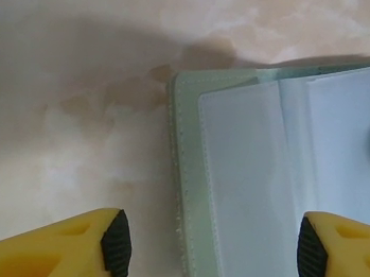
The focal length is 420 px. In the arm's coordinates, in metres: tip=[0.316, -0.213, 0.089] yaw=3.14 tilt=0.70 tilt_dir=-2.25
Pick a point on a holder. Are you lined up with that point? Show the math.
Holder: at (302, 171)
Going straight down, the gripper lands at: (121, 178)
Gap right in the image ≈ 0.080 m
Gap up in the image ≈ -0.001 m
Image right, in the arm's axes = (cos(yaw), sin(yaw)) = (cos(3.14), sin(3.14)) = (-1.000, 0.002)
Image up, in the arm's axes = (-sin(yaw), cos(yaw)) = (-0.002, -1.000)
Move = gap right × image right + gap up × image up = 0.080 × (-1.000, 0.002) + (-0.001) × (-0.002, -1.000) = (-0.080, 0.001) m
Goal = tip + move = (0.316, -0.213) + (-0.080, 0.001) = (0.236, -0.212) m
Length of the move = √((-0.080)² + 0.001²) = 0.080 m
Lined up (within 0.02 m)? 0.080 ≥ 0.02, so no
